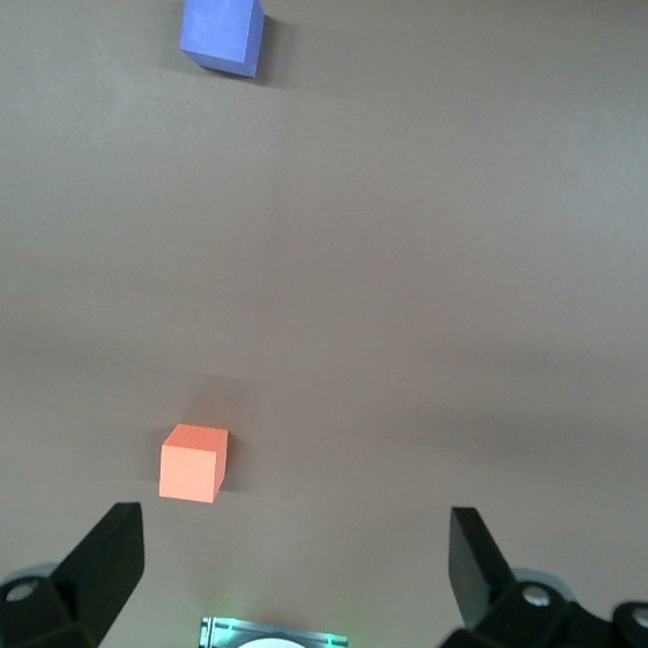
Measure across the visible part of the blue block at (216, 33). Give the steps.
Real size ≈ 7.2 cm
Endpoints: (183, 30), (261, 39)
Size in the image = √((261 − 183)² + (39 − 30)²) = 79 px
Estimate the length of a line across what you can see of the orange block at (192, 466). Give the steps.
Real size ≈ 7.9 cm
Endpoints: (188, 498), (197, 427)
Size in the image = √((197 − 188)² + (498 − 427)²) = 72 px
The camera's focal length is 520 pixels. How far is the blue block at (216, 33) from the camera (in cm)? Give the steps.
Distance = focal length × real size / size in the image = 520 × 7.2 / 79 = 47.4 cm
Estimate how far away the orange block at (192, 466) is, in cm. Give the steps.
Distance = focal length × real size / size in the image = 520 × 7.9 / 72 = 57.1 cm
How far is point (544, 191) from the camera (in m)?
0.550
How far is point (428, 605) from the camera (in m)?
0.675
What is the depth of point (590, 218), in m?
0.556
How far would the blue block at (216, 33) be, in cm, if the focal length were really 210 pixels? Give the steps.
Distance = focal length × real size / size in the image = 210 × 7.2 / 79 = 19.1 cm
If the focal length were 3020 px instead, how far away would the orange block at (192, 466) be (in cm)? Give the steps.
Distance = focal length × real size / size in the image = 3020 × 7.9 / 72 = 331.4 cm
